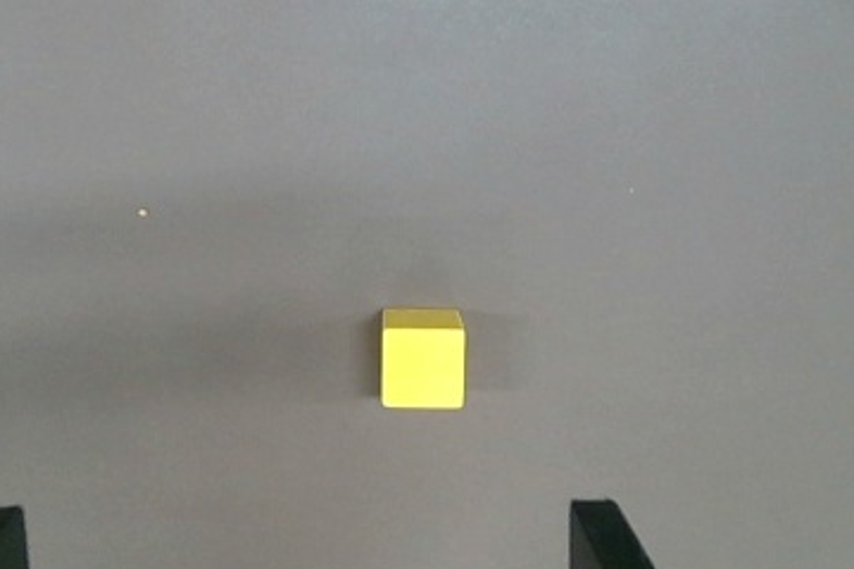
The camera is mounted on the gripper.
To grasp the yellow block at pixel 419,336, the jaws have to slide right.
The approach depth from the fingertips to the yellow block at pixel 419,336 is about 0.369 meters.
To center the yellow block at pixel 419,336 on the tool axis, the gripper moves 0.049 meters to the right and 0.073 meters down.
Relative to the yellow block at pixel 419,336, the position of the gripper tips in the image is lower.
